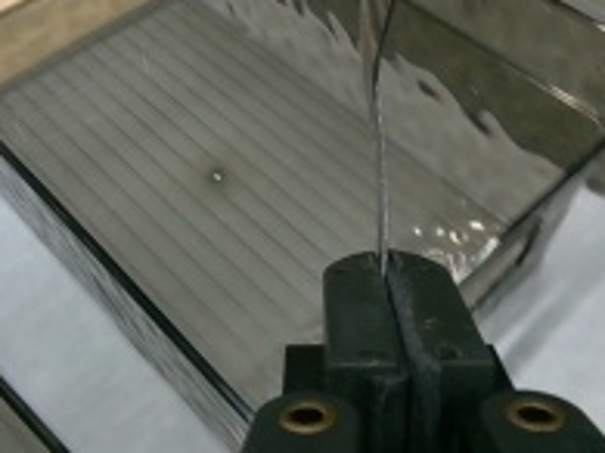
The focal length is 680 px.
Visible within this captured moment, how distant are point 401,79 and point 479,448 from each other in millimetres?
236

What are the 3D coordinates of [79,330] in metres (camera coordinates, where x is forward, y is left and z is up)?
(0.265, 0.087, -0.041)

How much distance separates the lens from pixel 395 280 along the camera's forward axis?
10.2 centimetres

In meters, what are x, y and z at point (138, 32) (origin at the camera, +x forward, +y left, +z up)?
(0.368, 0.087, 0.103)

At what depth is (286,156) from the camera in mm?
314

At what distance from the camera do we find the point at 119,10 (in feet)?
1.231

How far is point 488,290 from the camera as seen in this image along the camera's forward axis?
23.7 centimetres

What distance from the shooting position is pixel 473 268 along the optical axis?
0.191 m

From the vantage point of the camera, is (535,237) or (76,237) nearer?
(76,237)

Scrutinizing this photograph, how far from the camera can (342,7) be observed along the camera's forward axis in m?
0.292

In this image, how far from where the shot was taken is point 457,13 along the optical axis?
0.975 feet

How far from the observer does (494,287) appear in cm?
23.8

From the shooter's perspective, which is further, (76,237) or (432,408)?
(76,237)

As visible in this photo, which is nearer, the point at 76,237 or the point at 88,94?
the point at 76,237

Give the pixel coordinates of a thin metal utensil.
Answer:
[376,38]

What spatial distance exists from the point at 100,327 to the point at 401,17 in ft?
0.556

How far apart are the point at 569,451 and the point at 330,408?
0.025 m

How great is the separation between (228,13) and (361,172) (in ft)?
0.416
